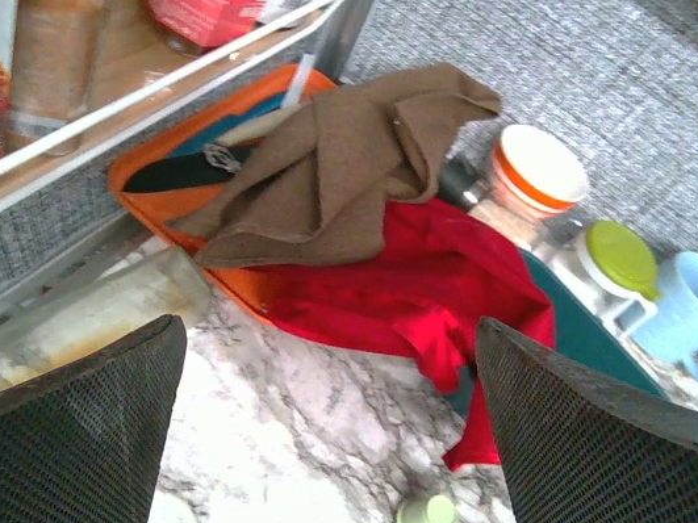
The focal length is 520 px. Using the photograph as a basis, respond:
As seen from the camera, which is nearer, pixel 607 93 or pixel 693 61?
pixel 693 61

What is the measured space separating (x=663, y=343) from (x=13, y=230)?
63.2cm

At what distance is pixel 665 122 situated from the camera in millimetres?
554

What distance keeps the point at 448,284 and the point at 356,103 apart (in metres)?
0.222

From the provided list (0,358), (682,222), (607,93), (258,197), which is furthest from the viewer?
(682,222)

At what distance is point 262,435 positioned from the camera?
38.4 cm

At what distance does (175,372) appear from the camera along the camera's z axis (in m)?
0.140

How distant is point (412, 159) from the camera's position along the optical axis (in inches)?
19.74

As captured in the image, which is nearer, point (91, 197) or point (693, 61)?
point (91, 197)

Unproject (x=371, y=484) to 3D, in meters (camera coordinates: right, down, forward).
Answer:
(0.017, 0.171, 0.394)

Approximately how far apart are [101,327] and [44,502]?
334 mm

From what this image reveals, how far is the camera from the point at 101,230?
474mm

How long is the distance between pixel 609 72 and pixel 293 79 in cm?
34.4

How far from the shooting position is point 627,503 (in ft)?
0.246

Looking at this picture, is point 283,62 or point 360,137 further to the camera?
point 283,62

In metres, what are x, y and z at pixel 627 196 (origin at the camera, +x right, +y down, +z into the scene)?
(0.332, -0.078, 0.621)

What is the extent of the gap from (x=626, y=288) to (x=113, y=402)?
52.7cm

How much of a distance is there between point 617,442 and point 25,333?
1.273ft

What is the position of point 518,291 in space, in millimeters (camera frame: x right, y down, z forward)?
(134, 23, 411)

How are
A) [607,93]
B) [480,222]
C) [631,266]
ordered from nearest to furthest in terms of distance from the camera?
[480,222]
[631,266]
[607,93]

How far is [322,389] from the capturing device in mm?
421

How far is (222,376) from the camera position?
0.397 metres

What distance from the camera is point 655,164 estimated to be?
58.5cm
